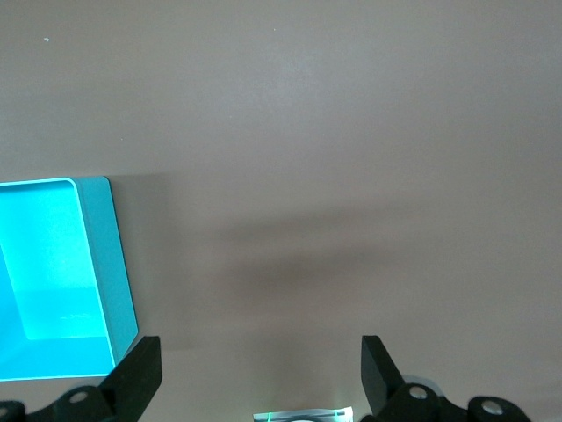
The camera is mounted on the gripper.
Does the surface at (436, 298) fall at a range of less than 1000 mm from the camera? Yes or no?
yes
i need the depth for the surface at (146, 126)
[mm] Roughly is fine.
545 mm
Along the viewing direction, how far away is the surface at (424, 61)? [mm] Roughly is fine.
509 mm
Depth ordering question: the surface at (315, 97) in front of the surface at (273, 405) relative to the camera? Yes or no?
yes
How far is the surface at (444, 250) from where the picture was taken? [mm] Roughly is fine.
580 mm
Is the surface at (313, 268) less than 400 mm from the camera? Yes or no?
no
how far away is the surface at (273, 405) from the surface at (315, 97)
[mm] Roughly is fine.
583 mm
